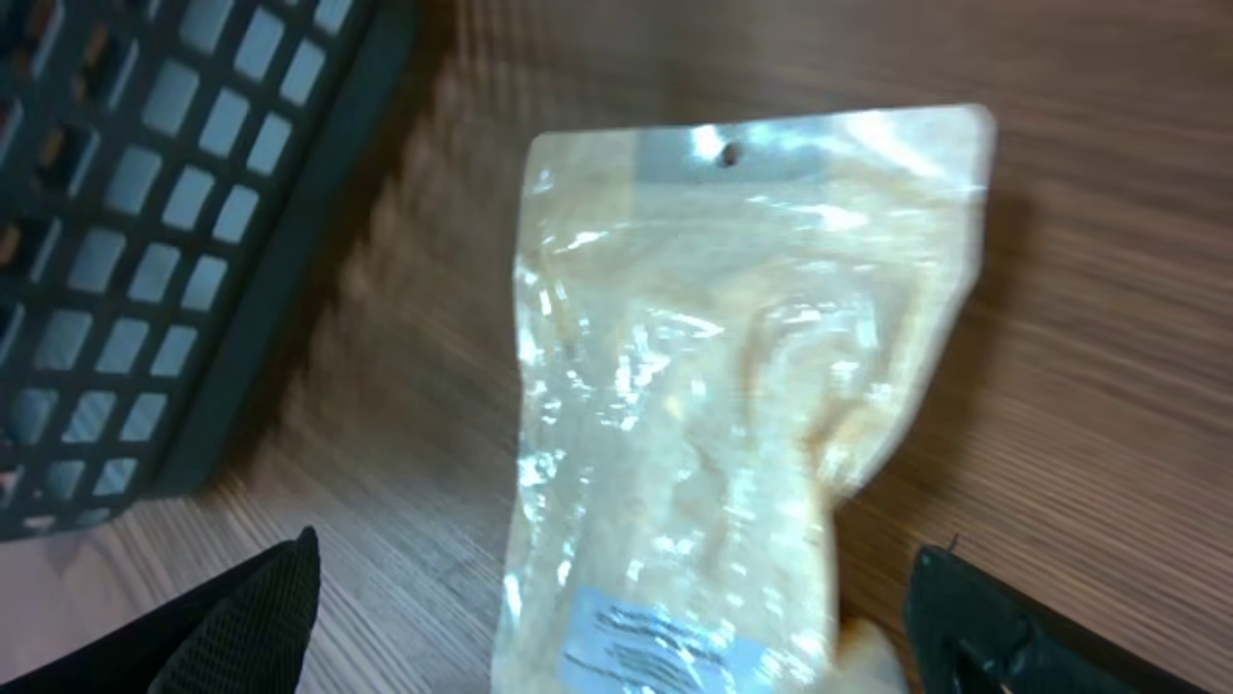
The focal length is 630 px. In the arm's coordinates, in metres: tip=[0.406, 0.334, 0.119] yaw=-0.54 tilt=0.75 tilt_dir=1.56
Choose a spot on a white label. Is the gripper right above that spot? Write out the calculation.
White label: pixel (644, 654)
Where the gripper would land: (748, 527)
Gap right in the image ≈ -0.036 m
Gap up in the image ≈ -0.040 m
Image right, in the arm's axes = (cos(yaw), sin(yaw)) = (cos(-0.54), sin(-0.54)) = (0.858, -0.514)
Image up, in the arm's axes = (-sin(yaw), cos(yaw)) = (0.514, 0.858)
Move = gap right · image right + gap up · image up = -0.036 · (0.858, -0.514) + (-0.040) · (0.514, 0.858) = (-0.051, -0.016) m
Goal = tip + move = (0.406, 0.334) + (-0.051, -0.016) = (0.355, 0.318) m
Length of the move = √((-0.051)² + (-0.016)²) = 0.053 m
Lined up (within 0.02 m)? 0.053 ≥ 0.02, so no
